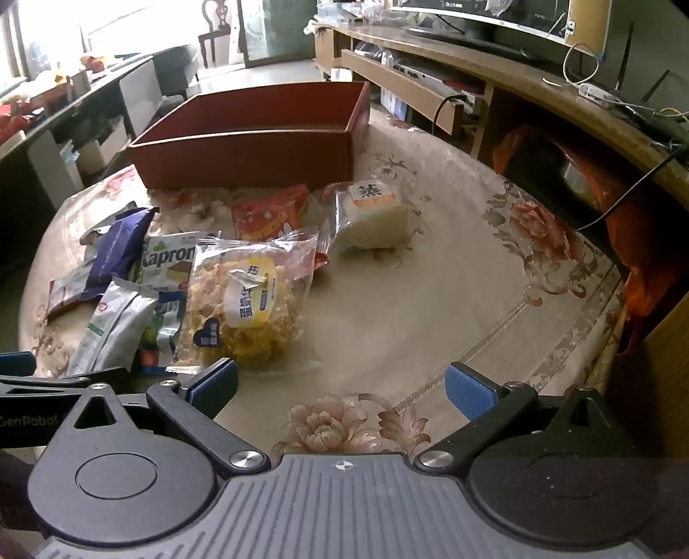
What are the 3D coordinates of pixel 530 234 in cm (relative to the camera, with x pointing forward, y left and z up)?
(28.8, -19.1, 5.8)

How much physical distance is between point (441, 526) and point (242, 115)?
1.732 ft

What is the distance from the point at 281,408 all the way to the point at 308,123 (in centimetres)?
40.4

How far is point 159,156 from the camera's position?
307 mm

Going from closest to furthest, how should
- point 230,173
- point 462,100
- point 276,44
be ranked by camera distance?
1. point 230,173
2. point 462,100
3. point 276,44

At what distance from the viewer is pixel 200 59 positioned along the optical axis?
2509mm

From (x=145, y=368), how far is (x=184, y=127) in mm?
384

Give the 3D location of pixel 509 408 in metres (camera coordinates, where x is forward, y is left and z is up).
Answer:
(0.073, -0.044, -0.031)

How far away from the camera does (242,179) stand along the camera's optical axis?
0.328 m

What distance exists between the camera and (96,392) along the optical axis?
2.74 inches

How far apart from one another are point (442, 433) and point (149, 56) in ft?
6.560

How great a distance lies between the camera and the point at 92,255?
27.4cm

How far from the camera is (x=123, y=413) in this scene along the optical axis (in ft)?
0.211

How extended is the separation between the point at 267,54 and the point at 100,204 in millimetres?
2691

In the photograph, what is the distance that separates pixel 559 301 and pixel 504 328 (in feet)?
0.236

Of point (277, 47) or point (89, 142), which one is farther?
point (277, 47)

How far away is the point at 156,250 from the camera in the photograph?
248 mm

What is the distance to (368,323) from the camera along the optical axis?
0.766 ft

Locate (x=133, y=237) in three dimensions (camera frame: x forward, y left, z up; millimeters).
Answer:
(246, 192, 49)

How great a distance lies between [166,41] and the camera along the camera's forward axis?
2328 mm

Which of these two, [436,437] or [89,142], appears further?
[89,142]

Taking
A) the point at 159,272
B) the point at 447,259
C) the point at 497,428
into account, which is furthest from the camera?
the point at 447,259
